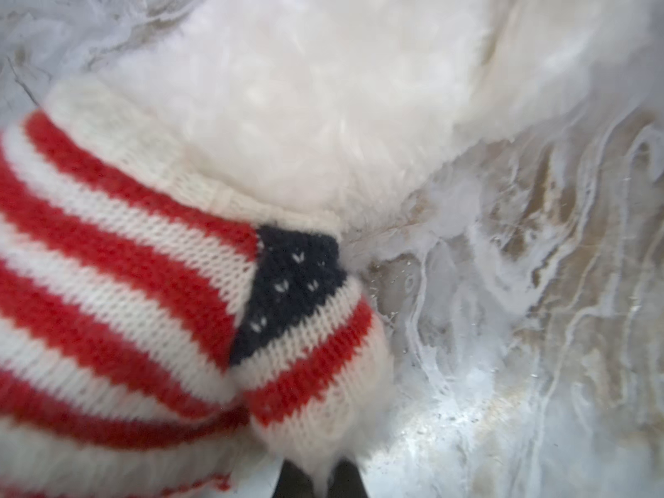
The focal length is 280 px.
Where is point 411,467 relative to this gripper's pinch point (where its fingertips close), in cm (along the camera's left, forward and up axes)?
(-4.6, 4.9, -4.9)

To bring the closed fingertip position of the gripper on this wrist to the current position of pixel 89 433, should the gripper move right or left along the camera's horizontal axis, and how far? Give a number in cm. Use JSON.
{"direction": "left", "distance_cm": 4.8}

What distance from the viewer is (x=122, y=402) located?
0.06m

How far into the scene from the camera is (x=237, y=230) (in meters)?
0.07

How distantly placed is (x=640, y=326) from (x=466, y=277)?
8.7 centimetres

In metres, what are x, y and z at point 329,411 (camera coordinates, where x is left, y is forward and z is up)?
(0.001, 0.066, -0.036)

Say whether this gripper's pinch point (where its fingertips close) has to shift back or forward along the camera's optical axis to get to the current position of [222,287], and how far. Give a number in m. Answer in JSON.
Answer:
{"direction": "back", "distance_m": 0.029}

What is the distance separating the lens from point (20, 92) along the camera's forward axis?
192 millimetres

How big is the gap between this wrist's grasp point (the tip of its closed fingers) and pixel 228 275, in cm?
6.0

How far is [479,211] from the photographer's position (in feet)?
0.54

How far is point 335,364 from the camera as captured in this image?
68mm

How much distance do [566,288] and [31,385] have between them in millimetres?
211

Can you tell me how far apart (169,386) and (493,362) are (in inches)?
5.98

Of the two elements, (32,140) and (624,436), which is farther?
(624,436)

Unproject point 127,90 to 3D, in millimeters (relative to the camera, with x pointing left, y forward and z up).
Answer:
(55, 74, 39)

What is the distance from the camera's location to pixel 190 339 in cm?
6.1

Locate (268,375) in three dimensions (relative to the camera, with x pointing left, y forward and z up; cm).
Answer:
(1.5, 6.5, -2.8)

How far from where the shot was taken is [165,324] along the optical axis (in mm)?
58

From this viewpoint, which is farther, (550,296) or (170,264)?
(550,296)

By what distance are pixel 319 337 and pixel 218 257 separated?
0.03 meters

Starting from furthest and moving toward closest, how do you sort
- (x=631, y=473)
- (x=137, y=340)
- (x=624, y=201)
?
(x=624, y=201)
(x=631, y=473)
(x=137, y=340)

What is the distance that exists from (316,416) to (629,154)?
215 mm

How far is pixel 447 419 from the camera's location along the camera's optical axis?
0.474 feet

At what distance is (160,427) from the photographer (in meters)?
0.07

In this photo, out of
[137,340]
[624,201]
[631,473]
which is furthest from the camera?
[624,201]

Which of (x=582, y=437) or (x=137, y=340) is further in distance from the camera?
(x=582, y=437)
